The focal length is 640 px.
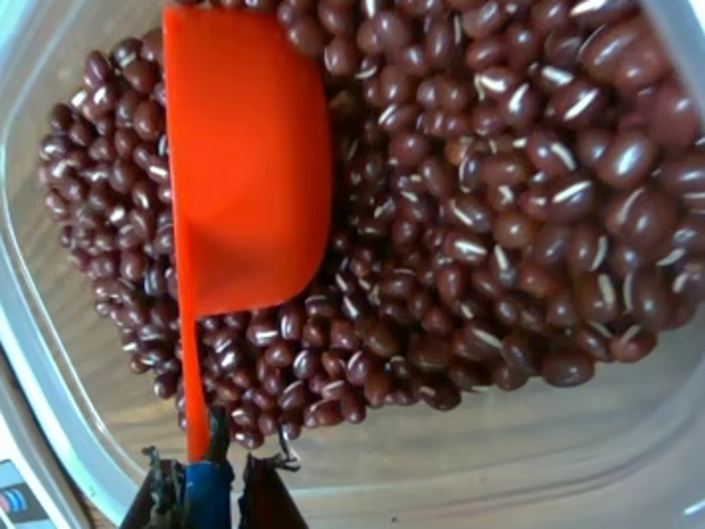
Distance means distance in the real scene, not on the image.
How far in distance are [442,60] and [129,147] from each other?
67 millimetres

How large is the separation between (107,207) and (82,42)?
3.6cm

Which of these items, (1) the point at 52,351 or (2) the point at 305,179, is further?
(1) the point at 52,351

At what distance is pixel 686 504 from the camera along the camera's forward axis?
15.1 cm

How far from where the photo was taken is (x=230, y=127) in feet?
0.341

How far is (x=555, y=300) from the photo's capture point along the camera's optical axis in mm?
100

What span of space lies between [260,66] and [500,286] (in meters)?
0.053

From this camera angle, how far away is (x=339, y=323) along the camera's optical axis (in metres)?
0.133

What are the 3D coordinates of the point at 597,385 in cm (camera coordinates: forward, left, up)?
(15.3, -5.3, -2.7)

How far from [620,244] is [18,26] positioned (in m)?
0.108

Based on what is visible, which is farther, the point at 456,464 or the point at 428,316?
the point at 456,464

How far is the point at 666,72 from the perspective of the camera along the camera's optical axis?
82mm

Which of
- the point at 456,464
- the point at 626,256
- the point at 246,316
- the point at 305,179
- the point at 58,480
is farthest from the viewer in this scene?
the point at 58,480

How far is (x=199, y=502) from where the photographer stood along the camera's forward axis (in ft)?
0.244

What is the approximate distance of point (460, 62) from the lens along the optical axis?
0.336ft

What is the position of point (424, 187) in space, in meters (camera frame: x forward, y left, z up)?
(0.115, -0.012, 0.013)

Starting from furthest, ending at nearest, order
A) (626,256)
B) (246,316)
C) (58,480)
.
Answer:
(58,480)
(246,316)
(626,256)

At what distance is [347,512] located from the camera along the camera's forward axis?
0.210 metres

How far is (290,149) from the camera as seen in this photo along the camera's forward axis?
10.8 centimetres

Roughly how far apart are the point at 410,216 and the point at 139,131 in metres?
0.058

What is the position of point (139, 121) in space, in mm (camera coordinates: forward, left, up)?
(126, 43, 29)

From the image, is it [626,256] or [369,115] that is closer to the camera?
[626,256]

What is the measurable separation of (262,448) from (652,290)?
9.6 centimetres
